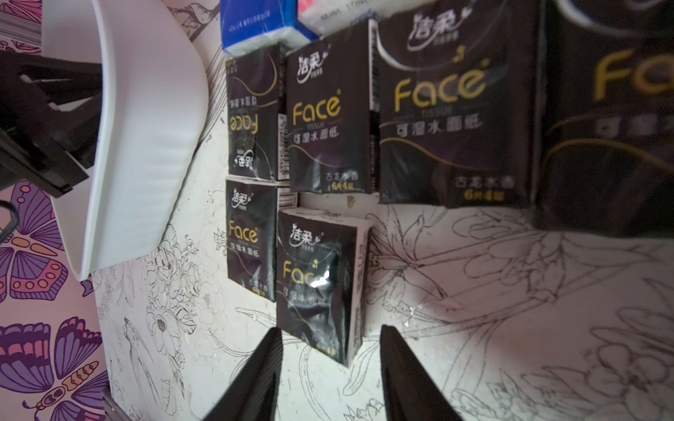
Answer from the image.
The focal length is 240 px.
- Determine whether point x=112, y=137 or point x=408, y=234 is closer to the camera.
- Point x=408, y=234
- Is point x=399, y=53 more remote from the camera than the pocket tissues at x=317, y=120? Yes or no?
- No
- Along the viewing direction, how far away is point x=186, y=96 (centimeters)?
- 16.5 centimeters
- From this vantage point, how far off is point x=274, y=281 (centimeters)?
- 13.3 centimeters
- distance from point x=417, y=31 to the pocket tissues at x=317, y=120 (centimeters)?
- 4.7 centimeters
